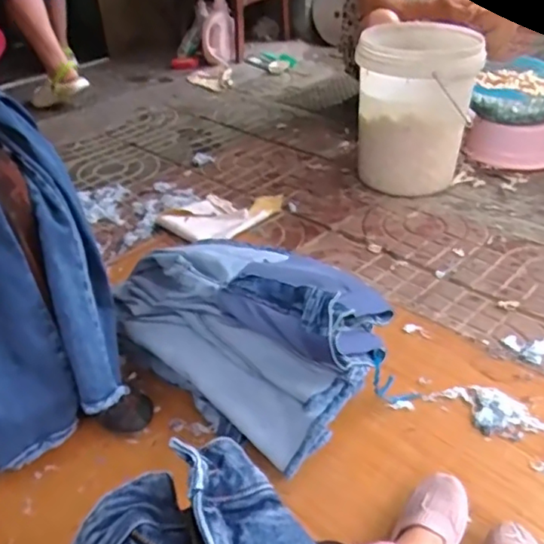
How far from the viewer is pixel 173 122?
2.520m

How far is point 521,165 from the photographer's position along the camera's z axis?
1829 millimetres

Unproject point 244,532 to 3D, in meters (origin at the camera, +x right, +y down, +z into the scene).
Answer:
(-0.016, 0.156, 0.347)

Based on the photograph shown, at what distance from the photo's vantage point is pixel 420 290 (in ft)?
4.062

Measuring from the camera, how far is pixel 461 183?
5.565ft

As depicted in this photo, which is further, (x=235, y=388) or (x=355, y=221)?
(x=355, y=221)

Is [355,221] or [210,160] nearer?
[355,221]

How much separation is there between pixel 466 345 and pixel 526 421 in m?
0.200

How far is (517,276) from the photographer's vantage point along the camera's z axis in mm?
1256

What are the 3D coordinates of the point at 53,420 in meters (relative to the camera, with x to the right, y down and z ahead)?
(-0.344, 0.232, 0.909)

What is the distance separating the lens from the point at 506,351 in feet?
3.418

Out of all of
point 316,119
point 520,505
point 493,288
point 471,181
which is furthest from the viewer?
point 316,119

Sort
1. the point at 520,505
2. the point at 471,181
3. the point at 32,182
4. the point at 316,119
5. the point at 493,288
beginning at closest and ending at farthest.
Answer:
the point at 520,505 → the point at 32,182 → the point at 493,288 → the point at 471,181 → the point at 316,119

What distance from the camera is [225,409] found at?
907 millimetres

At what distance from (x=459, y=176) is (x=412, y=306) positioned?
71.4 centimetres

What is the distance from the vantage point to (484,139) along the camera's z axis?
5.957ft

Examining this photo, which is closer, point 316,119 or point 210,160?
point 210,160

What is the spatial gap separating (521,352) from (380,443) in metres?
0.339

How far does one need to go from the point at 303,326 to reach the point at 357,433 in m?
0.213

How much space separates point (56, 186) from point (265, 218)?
76.2cm

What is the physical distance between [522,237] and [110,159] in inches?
59.67

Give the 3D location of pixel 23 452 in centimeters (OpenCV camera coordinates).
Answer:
(-38.5, 28.0, 89.7)

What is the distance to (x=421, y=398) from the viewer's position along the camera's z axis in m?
0.963
